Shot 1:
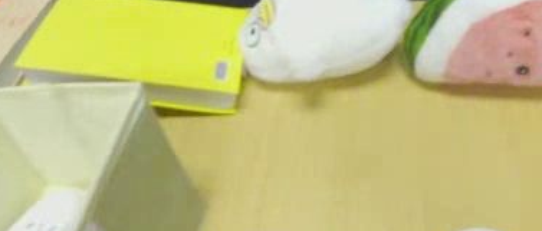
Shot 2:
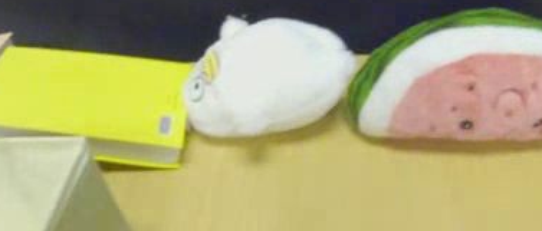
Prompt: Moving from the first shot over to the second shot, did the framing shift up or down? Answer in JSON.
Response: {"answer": "up"}

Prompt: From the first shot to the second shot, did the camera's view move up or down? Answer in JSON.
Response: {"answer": "up"}

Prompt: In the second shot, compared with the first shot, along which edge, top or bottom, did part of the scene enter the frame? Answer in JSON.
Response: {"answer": "top"}

